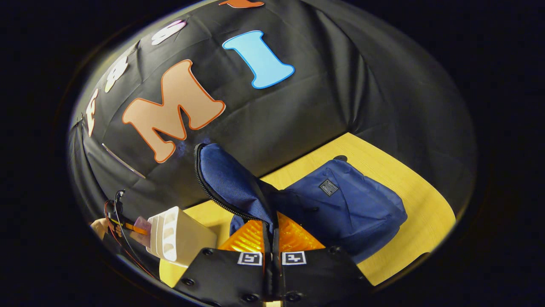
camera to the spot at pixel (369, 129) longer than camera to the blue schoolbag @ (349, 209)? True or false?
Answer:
true
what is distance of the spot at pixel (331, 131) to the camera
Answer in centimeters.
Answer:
51.8 centimeters
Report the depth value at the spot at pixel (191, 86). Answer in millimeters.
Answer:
320 millimeters
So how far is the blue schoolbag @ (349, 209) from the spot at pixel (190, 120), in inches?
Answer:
21.0 inches
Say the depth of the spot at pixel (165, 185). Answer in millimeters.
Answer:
487 millimeters
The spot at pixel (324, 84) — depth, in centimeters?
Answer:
40.4 centimeters
